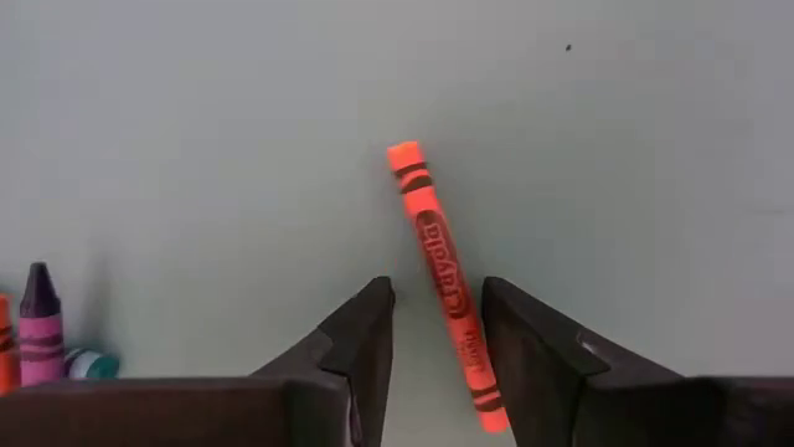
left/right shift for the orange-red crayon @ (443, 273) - Right: 0.1 centimeters
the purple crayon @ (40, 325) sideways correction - Left: 10.1 centimeters
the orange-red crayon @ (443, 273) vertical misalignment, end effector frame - Up: 0.8 centimeters
